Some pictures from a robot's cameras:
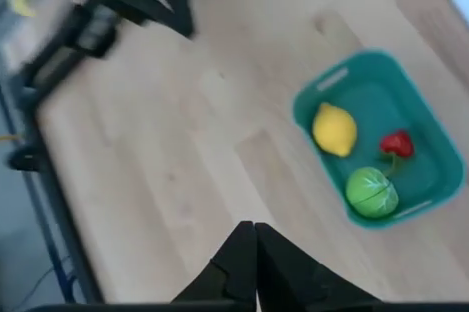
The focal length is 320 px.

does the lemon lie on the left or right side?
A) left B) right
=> B
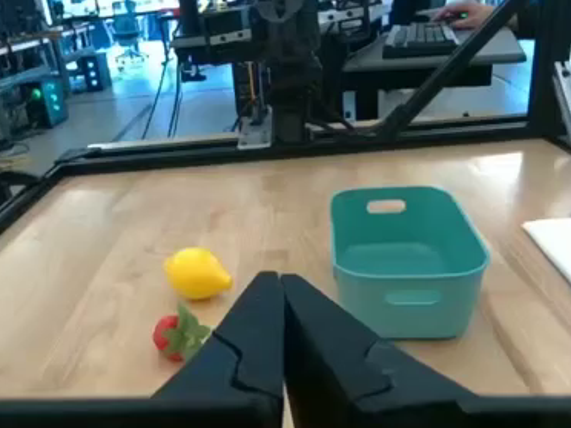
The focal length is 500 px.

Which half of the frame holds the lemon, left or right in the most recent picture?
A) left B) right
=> A
